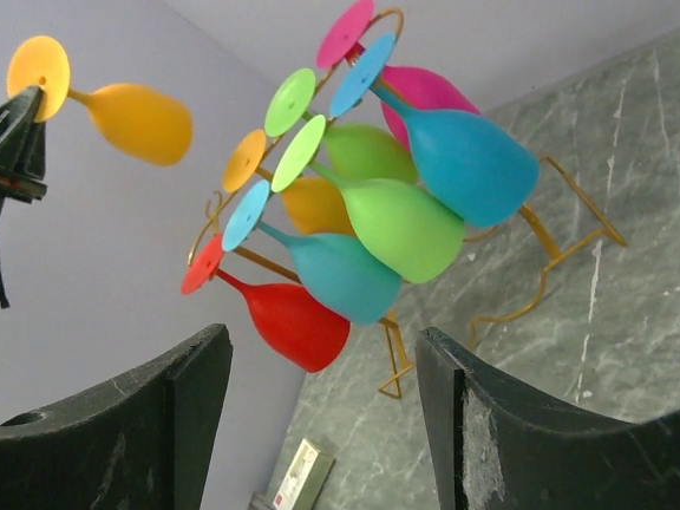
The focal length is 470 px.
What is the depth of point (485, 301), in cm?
60.5
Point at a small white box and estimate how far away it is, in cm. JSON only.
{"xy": [299, 490], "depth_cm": 67.4}
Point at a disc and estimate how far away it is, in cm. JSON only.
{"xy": [246, 158], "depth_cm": 49.4}
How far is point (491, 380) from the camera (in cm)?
9.5
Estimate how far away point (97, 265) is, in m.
0.70
